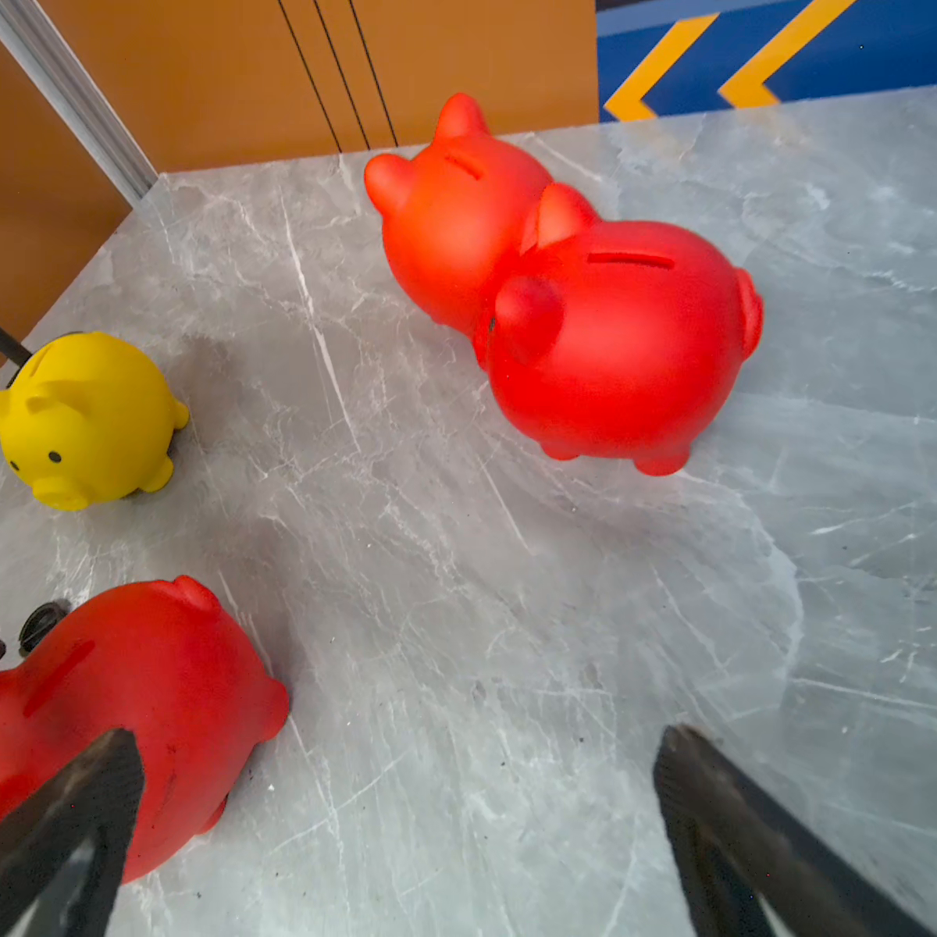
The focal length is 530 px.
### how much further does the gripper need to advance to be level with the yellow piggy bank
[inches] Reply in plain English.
The forward offset of the yellow piggy bank from the gripper's fingertips along the approach axis is 9.4 in.

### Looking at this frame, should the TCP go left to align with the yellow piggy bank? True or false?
True.

